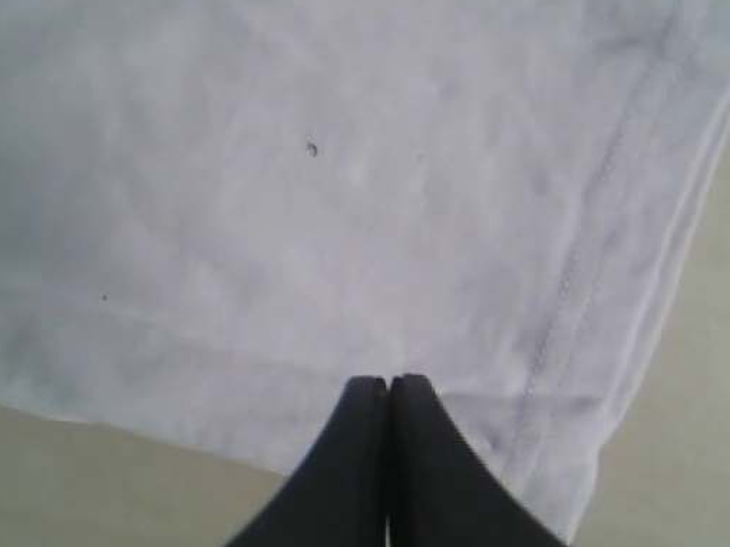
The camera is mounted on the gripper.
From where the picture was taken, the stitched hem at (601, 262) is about eighteen centimetres away.
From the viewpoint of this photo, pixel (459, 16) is seventeen centimetres away.
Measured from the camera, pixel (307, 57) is seventeen centimetres away.
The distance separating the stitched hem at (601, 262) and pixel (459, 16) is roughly seven centimetres.
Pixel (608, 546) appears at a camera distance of twenty centimetres.
